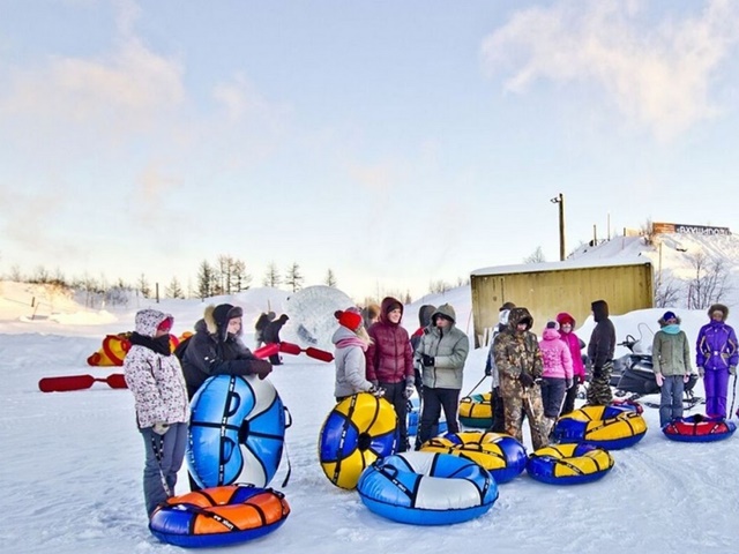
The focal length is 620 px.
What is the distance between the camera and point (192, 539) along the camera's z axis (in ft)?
11.9

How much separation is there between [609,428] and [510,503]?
7.15ft

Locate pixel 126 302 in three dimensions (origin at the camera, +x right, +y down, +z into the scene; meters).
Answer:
(-17.62, 1.88, 44.66)

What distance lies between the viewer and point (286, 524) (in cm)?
415

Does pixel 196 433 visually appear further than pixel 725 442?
No

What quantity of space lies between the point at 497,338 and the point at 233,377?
8.68 feet

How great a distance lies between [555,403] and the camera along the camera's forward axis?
692 cm

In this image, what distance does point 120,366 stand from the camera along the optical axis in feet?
53.1

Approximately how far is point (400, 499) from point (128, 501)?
2206 mm

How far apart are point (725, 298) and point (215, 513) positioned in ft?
136

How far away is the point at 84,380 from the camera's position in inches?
231

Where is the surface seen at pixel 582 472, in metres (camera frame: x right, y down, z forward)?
(1.71, 1.57, 4.93)

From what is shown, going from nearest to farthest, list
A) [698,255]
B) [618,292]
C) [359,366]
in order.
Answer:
1. [359,366]
2. [618,292]
3. [698,255]

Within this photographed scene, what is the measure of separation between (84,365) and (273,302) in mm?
21967

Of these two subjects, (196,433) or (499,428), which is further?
(499,428)

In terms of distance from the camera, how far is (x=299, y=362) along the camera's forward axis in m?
17.2

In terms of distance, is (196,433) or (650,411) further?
(650,411)

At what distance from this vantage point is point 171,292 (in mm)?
54750

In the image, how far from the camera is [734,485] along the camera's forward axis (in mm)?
4840

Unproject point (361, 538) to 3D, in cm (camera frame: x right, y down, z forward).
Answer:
(-5, 164, 387)

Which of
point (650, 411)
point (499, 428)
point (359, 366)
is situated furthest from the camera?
point (650, 411)

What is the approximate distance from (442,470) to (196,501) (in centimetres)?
181

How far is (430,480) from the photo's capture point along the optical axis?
4.20 meters
